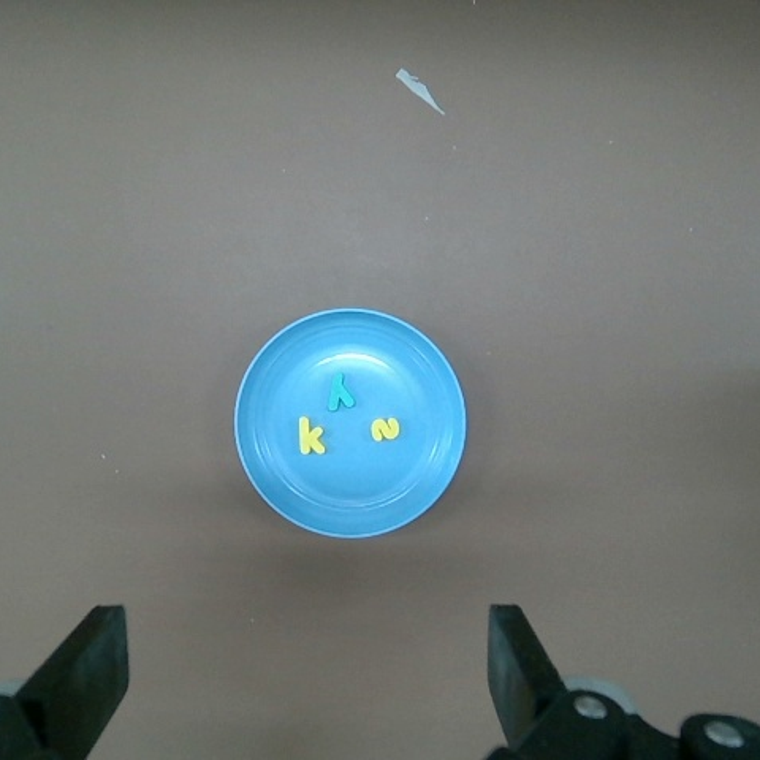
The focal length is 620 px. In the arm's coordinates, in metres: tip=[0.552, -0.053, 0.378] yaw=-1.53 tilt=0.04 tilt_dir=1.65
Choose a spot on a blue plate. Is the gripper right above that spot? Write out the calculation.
Blue plate: pixel (349, 410)
Going straight down, the gripper lands at: (353, 419)
Offset right in the image ≈ -0.004 m
Offset up in the image ≈ 0.008 m
Image right, in the arm's axes = (cos(yaw), sin(yaw)) = (cos(-1.53), sin(-1.53)) = (0.041, -0.999)
Image up, in the arm's axes = (-sin(yaw), cos(yaw)) = (0.999, 0.041)
Move = offset right × image right + offset up × image up = -0.004 × (0.041, -0.999) + 0.008 × (0.999, 0.041) = (0.008, 0.004) m
New position = tip + move = (0.552, -0.053) + (0.008, 0.004) = (0.560, -0.049) m
Distance to move = √(0.008² + 0.004²) = 0.009 m
Lined up (within 0.02 m)? 0.009 < 0.02, so yes
